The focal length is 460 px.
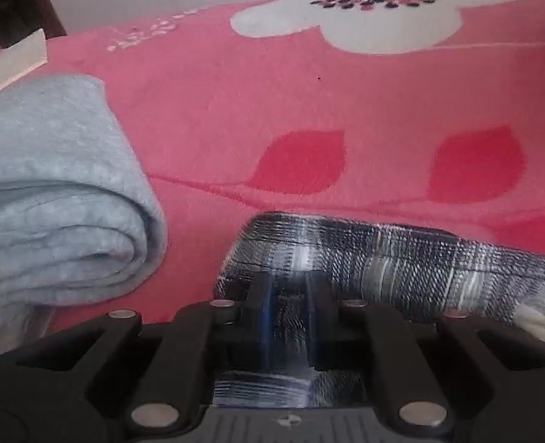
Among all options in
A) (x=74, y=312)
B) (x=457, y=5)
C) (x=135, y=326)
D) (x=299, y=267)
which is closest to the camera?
(x=135, y=326)

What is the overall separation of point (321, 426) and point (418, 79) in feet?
0.744

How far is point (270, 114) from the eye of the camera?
264 millimetres

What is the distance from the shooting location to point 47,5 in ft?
4.673

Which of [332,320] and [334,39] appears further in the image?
[334,39]

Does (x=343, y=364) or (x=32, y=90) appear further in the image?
(x=32, y=90)

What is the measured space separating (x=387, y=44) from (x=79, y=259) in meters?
0.227

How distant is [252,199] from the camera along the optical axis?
22.2cm

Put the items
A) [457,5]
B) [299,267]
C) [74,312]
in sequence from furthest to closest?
1. [457,5]
2. [74,312]
3. [299,267]

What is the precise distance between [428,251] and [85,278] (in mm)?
139

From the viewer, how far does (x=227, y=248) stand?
0.206 meters

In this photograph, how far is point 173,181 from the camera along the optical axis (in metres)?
0.249

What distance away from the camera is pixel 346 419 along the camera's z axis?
2.43 inches

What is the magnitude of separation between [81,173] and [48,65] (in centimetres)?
37.4

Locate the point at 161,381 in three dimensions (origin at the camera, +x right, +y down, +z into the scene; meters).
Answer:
(-0.018, 0.026, 0.069)

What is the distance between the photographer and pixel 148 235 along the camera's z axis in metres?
0.202

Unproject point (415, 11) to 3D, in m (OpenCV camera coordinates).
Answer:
(0.105, -0.153, 0.299)

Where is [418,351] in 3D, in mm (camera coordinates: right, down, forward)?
(26, 24, 77)

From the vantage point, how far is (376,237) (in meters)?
0.154

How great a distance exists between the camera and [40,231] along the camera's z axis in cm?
16.9

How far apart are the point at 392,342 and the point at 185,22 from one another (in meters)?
0.413

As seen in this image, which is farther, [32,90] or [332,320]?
[32,90]

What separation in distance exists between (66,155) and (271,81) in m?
0.152
